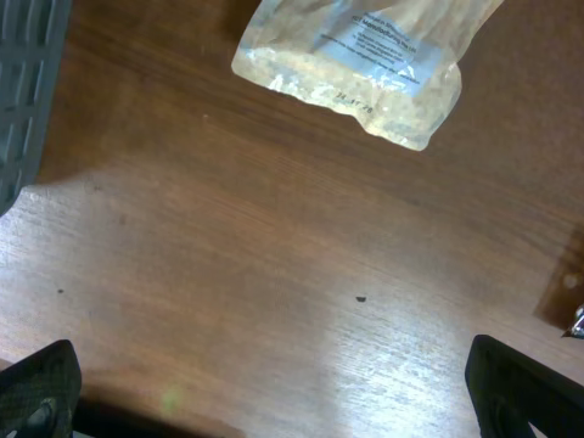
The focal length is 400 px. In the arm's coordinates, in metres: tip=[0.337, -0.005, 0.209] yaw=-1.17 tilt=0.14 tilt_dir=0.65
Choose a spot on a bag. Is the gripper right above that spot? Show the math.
Bag: pixel (360, 55)
Spot straight below the gripper: (286, 172)
Gap right in the image ≈ 0.045 m
Gap up in the image ≈ 0.080 m
Image right, in the arm's axes = (cos(yaw), sin(yaw)) = (cos(-1.17), sin(-1.17)) = (0.390, -0.921)
Image up, in the arm's axes = (-sin(yaw), cos(yaw)) = (0.921, 0.390)
Move = gap right × image right + gap up × image up = 0.045 × (0.390, -0.921) + 0.080 × (0.921, 0.390) = (0.091, -0.010) m
New position = tip + move = (0.337, -0.005) + (0.091, -0.010) = (0.428, -0.015) m
Length of the move = √(0.091² + (-0.010)²) = 0.092 m
Lined up (within 0.02 m)? 0.092 ≥ 0.02, so no
